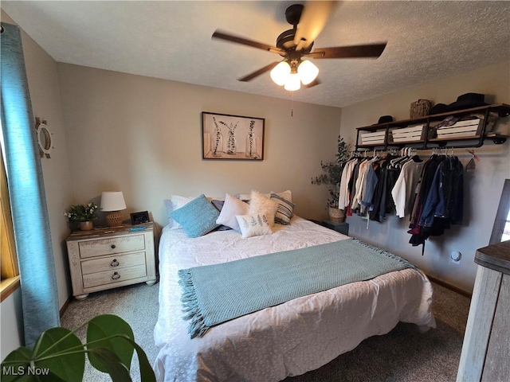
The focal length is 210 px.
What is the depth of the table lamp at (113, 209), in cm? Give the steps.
Edges: (113, 191), (113, 227)
Actual span ≈ 39.9 cm
Span in pixels = 227 - 191 = 36 px
Distance = focal length × actual span / span in pixels = 210 × 39.9 / 36 = 232.8 cm
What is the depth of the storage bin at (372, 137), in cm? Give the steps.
Edges: (360, 139), (385, 136)
Actual span ≈ 35.0 cm
Span in pixels = √((385 - 360)² + (139 - 136)²) = 25 px
Distance = focal length × actual span / span in pixels = 210 × 35.0 / 25 = 294.0 cm
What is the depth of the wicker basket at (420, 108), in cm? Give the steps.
Edges: (409, 105), (432, 105)
Actual span ≈ 25.9 cm
Span in pixels = 432 - 409 = 23 px
Distance = focal length × actual span / span in pixels = 210 × 25.9 / 23 = 236.5 cm
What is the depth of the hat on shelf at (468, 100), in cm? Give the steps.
Edges: (448, 105), (485, 99)
Actual span ≈ 36.1 cm
Span in pixels = √((485 - 448)² + (105 - 99)²) = 37 px
Distance = focal length × actual span / span in pixels = 210 × 36.1 / 37 = 204.9 cm
